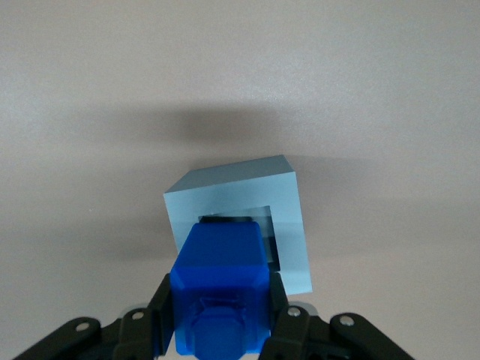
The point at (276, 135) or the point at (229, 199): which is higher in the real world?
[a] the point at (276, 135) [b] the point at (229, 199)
b
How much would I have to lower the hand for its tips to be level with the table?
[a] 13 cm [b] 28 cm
a
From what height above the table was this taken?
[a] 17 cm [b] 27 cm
b
